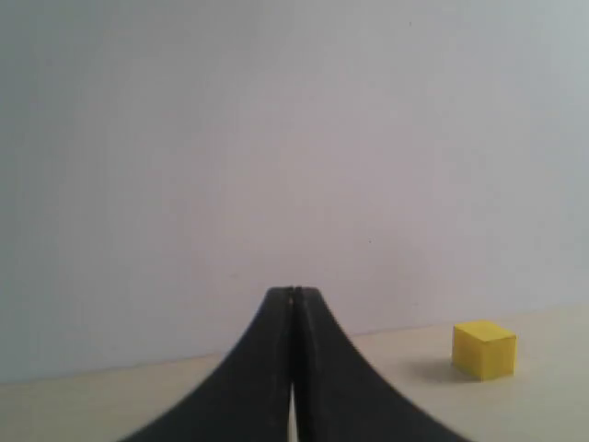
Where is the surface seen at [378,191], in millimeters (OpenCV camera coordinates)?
(143, -14, 752)

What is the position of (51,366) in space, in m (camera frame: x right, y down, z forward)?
(-0.339, 0.233, 0.641)

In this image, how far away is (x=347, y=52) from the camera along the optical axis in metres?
0.705

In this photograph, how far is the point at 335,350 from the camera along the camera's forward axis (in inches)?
3.35

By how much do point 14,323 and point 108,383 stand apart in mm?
150

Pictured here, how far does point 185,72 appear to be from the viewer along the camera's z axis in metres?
0.640

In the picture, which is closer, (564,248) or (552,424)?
(552,424)

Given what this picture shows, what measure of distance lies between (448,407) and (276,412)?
1.893ft

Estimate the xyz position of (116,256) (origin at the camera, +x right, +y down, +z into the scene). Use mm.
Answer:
(-250, 79, 647)

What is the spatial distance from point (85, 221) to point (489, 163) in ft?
2.177

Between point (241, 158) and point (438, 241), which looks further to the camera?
point (438, 241)

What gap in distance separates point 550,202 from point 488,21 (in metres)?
0.351

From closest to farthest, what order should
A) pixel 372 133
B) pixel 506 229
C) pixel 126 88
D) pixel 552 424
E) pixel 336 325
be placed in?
pixel 336 325 → pixel 552 424 → pixel 126 88 → pixel 372 133 → pixel 506 229

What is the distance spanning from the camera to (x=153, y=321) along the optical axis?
67.3 centimetres

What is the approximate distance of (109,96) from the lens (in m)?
0.618

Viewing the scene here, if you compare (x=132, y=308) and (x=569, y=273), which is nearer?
(x=132, y=308)

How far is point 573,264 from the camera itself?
0.896m

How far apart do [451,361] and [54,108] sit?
66.0 centimetres

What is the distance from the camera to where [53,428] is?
1.724 ft

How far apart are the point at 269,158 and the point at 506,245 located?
1.568ft

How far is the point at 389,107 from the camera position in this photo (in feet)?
2.418

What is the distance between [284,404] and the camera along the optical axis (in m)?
0.070

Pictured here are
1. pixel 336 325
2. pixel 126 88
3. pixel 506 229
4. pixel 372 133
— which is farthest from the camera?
pixel 506 229
